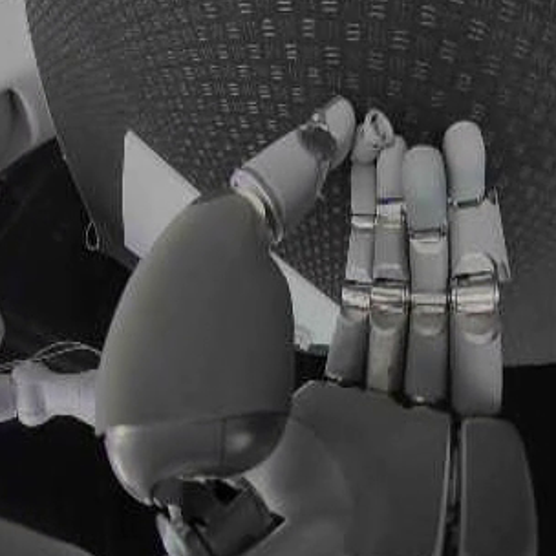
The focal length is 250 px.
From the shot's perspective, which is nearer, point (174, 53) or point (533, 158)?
point (533, 158)

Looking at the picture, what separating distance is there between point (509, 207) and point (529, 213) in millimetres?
13

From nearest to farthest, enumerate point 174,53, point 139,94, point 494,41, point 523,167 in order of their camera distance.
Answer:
point 494,41
point 523,167
point 174,53
point 139,94

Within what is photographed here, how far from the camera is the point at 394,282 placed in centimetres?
9.0

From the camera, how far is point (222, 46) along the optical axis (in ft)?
0.297

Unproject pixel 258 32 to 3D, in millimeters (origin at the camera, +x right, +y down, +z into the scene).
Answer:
(-11, -78, 80)

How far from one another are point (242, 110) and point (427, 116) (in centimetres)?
8.9

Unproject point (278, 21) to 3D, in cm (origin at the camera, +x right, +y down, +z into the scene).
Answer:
(-0.3, -7.7, 7.4)

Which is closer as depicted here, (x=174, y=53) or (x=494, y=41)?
(x=494, y=41)

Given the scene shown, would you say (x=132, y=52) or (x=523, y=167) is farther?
(x=132, y=52)

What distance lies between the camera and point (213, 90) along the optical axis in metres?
0.112

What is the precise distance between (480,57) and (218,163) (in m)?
0.153

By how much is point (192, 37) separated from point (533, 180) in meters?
0.169

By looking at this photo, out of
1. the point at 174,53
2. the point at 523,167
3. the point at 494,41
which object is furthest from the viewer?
the point at 174,53

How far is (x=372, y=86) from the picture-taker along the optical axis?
8.0 centimetres

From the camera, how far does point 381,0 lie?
5.4cm

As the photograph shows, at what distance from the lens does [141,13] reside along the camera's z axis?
87 millimetres

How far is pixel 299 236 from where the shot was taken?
0.198 meters

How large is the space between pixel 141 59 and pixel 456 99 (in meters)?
0.160

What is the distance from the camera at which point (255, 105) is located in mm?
110

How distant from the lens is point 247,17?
0.076 m

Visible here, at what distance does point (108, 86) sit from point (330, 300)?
0.267 m

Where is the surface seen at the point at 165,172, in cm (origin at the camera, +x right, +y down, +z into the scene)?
(-9.8, -6.9, 19.5)
